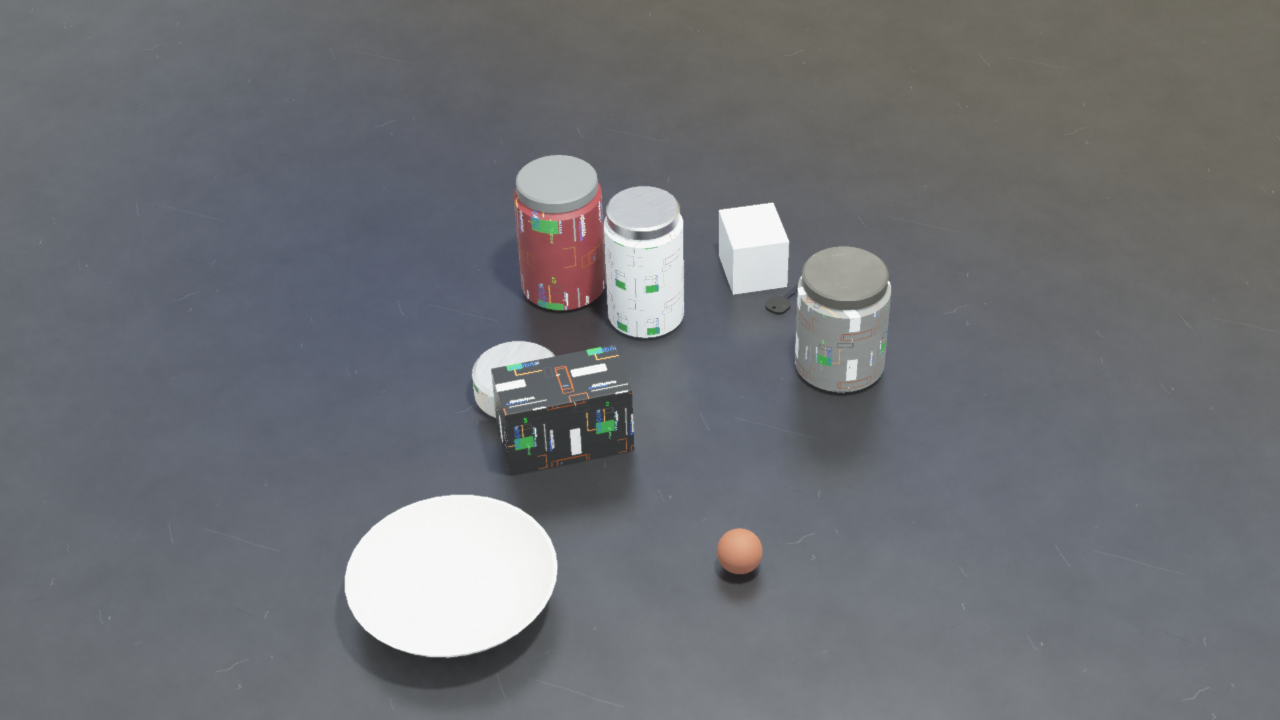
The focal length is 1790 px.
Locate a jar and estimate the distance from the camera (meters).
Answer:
(842, 319), 1.676 meters

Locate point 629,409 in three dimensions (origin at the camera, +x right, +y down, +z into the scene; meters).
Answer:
(-0.010, 0.046, 1.656)

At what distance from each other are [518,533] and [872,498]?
326 millimetres

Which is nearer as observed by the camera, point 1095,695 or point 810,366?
point 1095,695

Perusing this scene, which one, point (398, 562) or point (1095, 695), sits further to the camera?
point (398, 562)

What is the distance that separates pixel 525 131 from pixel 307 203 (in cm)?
27.1

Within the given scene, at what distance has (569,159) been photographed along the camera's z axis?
1.805 m

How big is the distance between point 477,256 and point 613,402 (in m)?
0.346

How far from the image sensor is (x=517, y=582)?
1.566 meters

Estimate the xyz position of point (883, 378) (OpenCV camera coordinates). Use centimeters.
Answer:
(23.9, 1.8, 176.0)

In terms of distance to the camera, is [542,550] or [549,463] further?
[549,463]

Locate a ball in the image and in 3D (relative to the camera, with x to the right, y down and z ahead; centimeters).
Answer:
[739, 551], at (8.6, 16.6, 155.0)

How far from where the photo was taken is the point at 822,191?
6.524 ft

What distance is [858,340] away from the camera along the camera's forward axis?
1695 millimetres

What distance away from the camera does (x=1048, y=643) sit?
1.511 m

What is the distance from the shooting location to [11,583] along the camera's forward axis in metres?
1.590

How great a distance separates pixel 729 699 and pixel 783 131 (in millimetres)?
816

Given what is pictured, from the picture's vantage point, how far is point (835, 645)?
1515 millimetres

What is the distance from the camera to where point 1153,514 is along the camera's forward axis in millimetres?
1617
